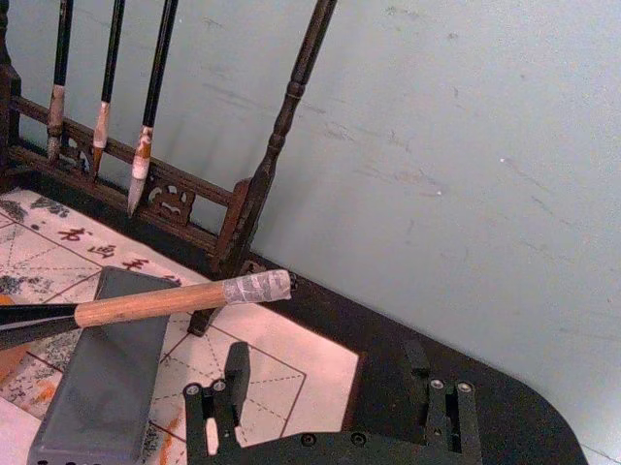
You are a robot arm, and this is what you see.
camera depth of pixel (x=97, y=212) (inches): 15.9
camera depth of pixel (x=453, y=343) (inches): 17.1
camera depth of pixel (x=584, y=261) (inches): 14.5
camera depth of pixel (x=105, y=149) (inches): 12.7
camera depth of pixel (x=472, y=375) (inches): 15.6
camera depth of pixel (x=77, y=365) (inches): 7.3
